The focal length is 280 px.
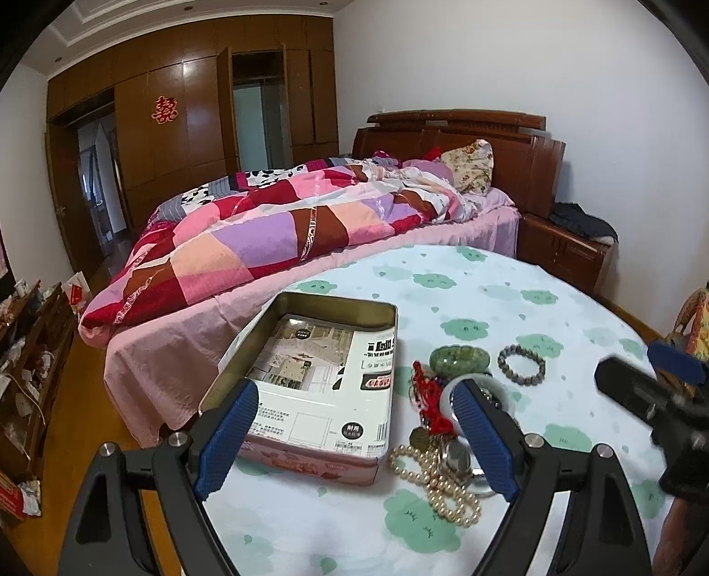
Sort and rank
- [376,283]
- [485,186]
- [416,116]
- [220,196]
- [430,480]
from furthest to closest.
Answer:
1. [416,116]
2. [220,196]
3. [485,186]
4. [376,283]
5. [430,480]

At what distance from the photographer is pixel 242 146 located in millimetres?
3322

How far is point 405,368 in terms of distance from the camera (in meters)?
0.295

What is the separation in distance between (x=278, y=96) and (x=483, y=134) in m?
2.560

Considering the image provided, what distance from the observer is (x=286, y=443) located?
0.540 feet

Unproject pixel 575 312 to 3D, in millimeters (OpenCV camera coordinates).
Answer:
(354, 33, 342)

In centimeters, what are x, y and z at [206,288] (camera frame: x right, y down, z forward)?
(-42.6, -0.3, 72.7)

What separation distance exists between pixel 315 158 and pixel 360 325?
3372mm

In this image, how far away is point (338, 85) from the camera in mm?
2897

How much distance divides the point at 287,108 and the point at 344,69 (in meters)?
0.907

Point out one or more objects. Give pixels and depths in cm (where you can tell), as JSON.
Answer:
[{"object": "red tassel", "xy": [427, 402], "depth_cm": 23.2}, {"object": "round table", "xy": [511, 311], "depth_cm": 36.4}, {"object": "green bangle", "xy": [461, 359]}, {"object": "grey bead bracelet", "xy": [522, 365]}, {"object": "pearl necklace", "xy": [447, 488]}, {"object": "open pink tin box", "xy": [307, 379], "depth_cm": 27.6}]

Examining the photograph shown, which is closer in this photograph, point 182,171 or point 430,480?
point 430,480

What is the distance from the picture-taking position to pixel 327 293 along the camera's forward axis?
0.424 metres

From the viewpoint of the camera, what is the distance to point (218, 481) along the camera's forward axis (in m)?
0.062

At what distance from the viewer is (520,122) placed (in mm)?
1278

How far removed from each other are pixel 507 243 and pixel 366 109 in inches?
90.78

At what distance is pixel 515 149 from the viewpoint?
1.333 meters

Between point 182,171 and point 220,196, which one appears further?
point 182,171
